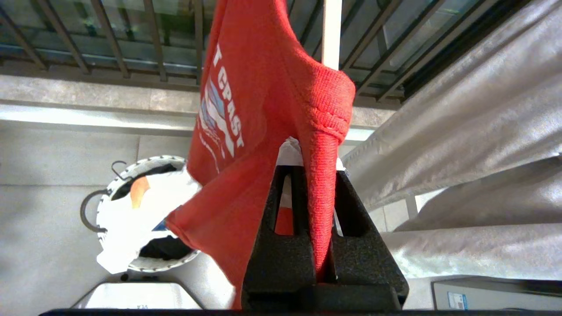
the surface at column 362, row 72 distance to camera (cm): 109
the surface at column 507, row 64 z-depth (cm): 42
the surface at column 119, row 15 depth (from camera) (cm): 81
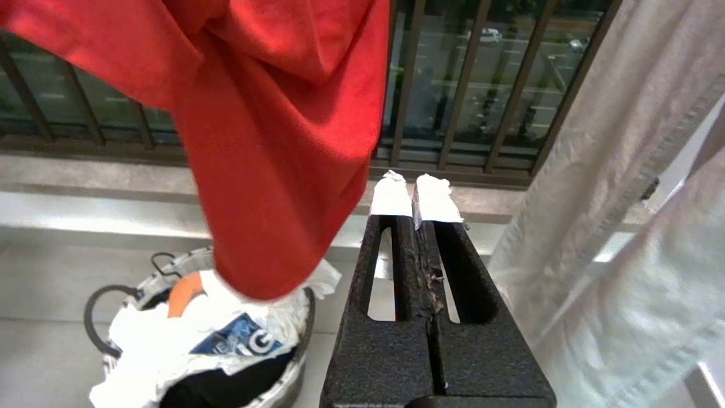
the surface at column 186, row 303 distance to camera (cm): 83
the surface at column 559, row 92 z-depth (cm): 100
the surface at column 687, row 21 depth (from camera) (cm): 41
